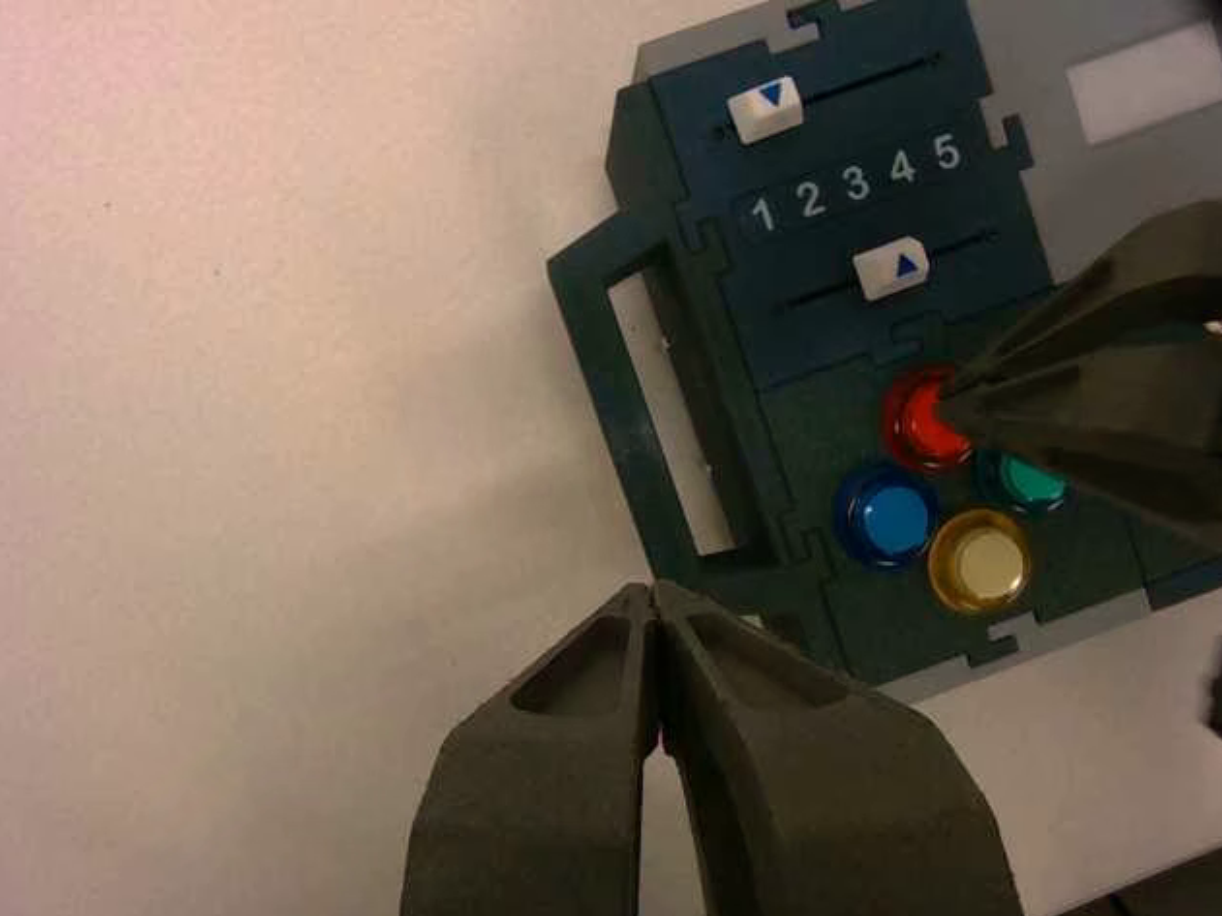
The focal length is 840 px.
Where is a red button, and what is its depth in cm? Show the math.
Position in the image: (926, 444)
Opposite edges: (910, 373), (934, 468)
Apparent size = sqrt((934 - 910)^2 + (468 - 373)^2) = 98 px
Actual size ≈ 3.0 cm
Depth = focal length * actual size / apparent size = 840 * 3.0 / 98 = 25.7 cm
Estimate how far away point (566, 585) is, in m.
0.339
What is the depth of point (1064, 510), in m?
0.260
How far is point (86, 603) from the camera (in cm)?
33.1
